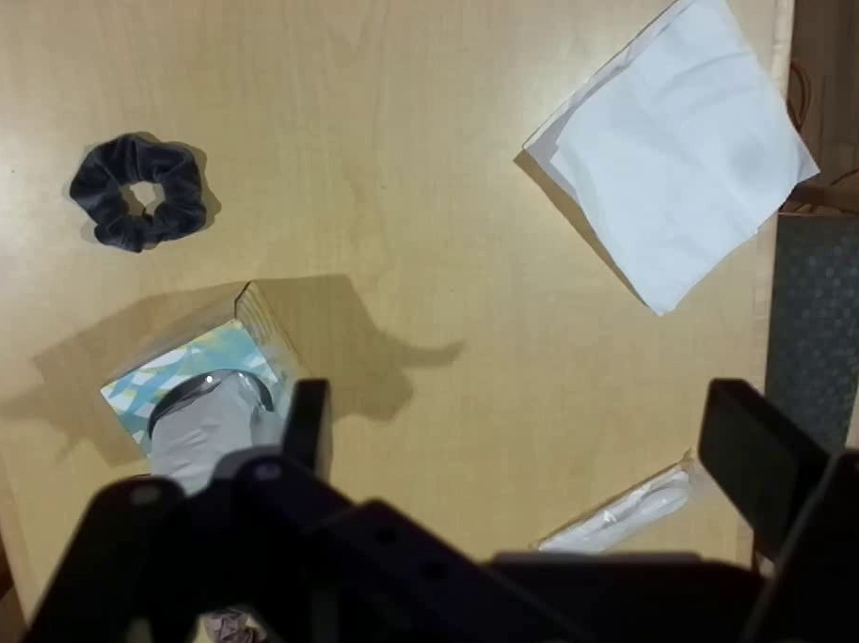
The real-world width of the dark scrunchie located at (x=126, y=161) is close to 10 cm.
